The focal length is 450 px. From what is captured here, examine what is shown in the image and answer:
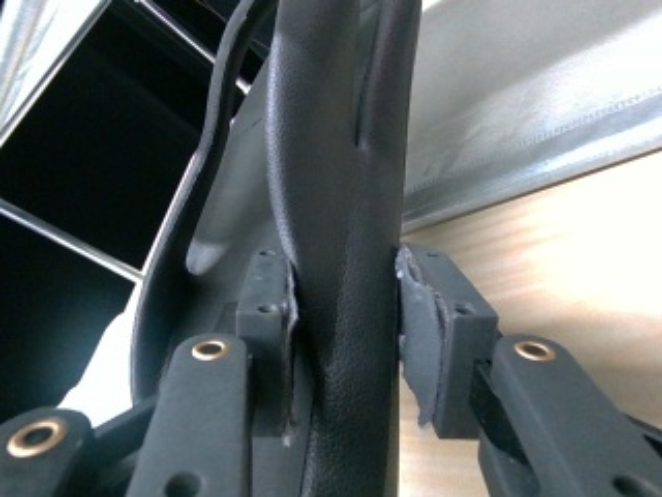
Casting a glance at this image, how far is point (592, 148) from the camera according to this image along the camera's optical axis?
173mm

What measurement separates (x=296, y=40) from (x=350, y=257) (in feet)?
0.154

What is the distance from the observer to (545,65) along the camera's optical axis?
212mm

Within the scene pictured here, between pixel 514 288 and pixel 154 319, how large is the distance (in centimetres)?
13.4

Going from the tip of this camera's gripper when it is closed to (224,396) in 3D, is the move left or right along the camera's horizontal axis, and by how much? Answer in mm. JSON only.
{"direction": "left", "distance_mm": 17}

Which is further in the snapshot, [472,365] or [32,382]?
[32,382]

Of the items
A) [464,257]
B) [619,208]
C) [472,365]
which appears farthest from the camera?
[464,257]

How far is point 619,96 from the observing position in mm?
176

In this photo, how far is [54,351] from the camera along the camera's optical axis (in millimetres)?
1042

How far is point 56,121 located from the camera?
1209mm

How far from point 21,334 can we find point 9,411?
17.0 cm

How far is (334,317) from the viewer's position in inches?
3.50

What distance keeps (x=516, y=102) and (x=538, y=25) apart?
0.049 meters

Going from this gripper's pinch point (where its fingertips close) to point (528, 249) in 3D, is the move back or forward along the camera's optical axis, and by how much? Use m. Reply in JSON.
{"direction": "forward", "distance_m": 0.070}

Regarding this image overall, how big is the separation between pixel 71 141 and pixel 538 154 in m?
1.342

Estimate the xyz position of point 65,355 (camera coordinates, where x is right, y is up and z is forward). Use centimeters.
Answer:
(-65.2, -26.1, 105.7)

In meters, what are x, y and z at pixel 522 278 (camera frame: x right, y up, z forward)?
(0.074, -0.012, 0.178)

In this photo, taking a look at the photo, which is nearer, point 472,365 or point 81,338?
point 472,365

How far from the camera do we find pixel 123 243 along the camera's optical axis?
1246 mm

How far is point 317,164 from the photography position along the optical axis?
9.5 cm

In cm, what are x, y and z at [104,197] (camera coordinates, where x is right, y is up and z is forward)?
(-64.6, 14.5, 124.1)

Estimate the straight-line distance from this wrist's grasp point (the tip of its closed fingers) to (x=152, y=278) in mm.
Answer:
66

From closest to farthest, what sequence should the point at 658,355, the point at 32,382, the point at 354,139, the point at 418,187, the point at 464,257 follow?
the point at 354,139 < the point at 658,355 < the point at 464,257 < the point at 418,187 < the point at 32,382

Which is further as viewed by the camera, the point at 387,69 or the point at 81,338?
the point at 81,338

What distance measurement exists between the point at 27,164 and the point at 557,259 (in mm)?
1306

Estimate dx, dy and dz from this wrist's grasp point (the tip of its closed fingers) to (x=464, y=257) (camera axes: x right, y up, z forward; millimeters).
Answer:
(57, 4, 90)

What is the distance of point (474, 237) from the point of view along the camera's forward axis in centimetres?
20.4
